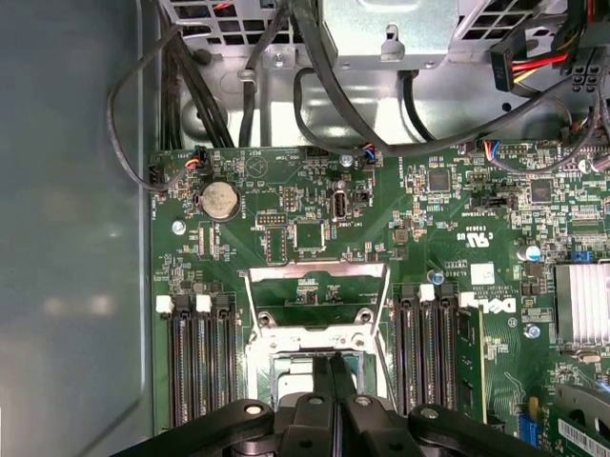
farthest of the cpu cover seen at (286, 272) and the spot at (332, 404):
The cpu cover seen at (286, 272)
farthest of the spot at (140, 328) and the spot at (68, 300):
The spot at (140, 328)
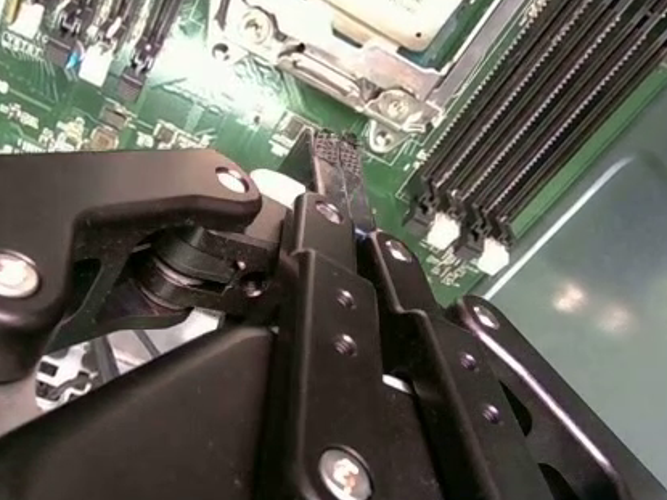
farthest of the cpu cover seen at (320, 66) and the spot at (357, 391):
The cpu cover seen at (320, 66)
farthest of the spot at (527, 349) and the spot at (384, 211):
The spot at (384, 211)
